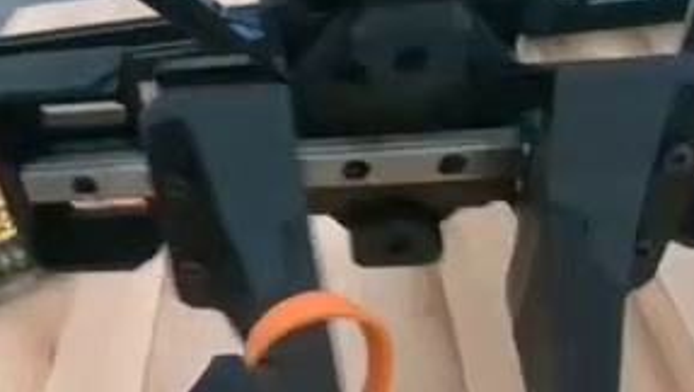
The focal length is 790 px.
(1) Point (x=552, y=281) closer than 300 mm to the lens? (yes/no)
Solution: yes
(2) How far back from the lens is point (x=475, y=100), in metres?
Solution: Point (x=475, y=100) sits about 0.175 m away.
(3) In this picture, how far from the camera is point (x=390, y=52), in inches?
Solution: Depth: 6.7 in.
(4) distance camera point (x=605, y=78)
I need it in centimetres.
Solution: Approximately 15.3 cm.
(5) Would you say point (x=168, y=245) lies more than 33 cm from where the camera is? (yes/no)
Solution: no
